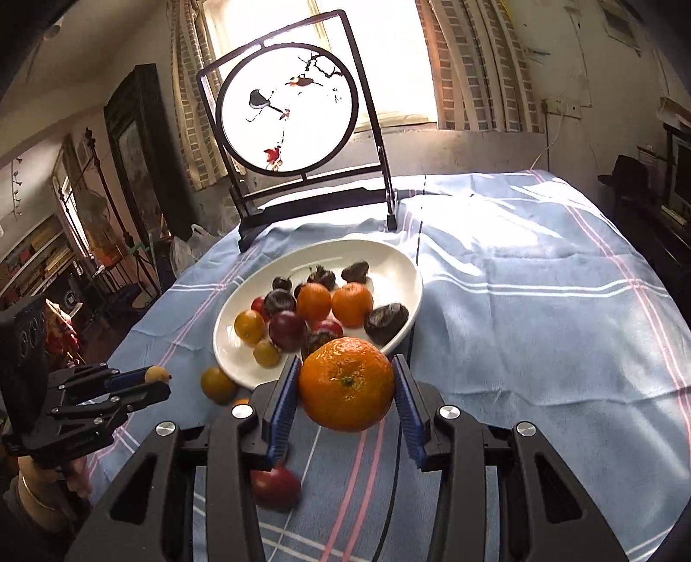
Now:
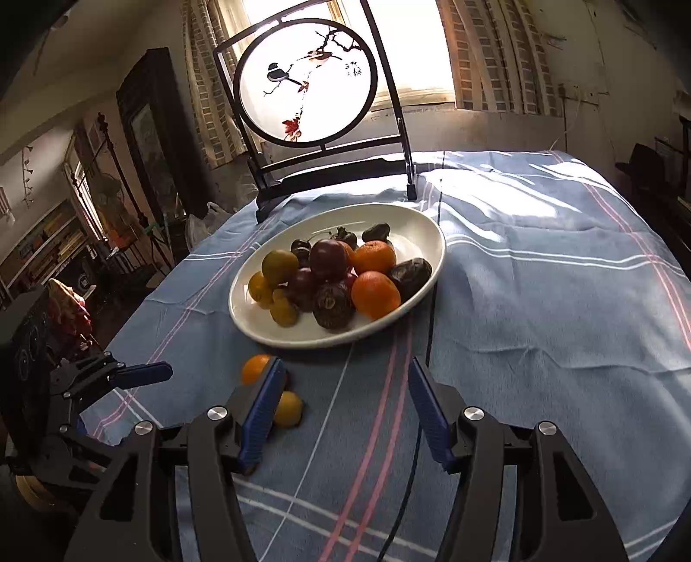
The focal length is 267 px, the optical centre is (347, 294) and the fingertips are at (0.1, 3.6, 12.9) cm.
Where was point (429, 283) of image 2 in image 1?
[406, 328]
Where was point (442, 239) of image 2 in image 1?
[419, 280]
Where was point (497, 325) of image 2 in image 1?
[472, 365]
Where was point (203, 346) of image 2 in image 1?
[190, 383]
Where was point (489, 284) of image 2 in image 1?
[465, 323]
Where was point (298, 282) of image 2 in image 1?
[279, 324]
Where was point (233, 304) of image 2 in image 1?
[217, 345]
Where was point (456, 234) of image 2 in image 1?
[434, 271]
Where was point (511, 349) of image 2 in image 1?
[485, 391]
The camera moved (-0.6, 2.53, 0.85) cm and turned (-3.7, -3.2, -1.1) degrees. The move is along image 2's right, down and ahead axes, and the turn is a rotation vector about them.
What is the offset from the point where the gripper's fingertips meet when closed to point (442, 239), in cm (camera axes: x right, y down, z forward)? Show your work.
Same point in image 1: (419, 280)
Lens distortion: too large to triangulate
Estimated depth ~ 26.1 cm
Right of the camera ~ 9.8 cm
Down from the camera ~ -5.7 cm
Offset = (right, down, depth) - fingertips = (9.8, -5.7, 26.1) - (0.1, 3.6, 12.9) = (9.7, -9.3, 13.2) cm
Between the fingers? no
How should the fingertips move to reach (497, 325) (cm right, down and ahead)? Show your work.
Same point in image 1: (472, 365)
Lens distortion: too large to triangulate
Estimated depth ~ 19.3 cm
Right of the camera ~ 12.3 cm
Down from the camera ~ 2.5 cm
Offset = (right, down, depth) - fingertips = (12.3, 2.5, 19.3) - (0.1, 3.6, 12.9) = (12.2, -1.1, 6.4) cm
Between the fingers? no
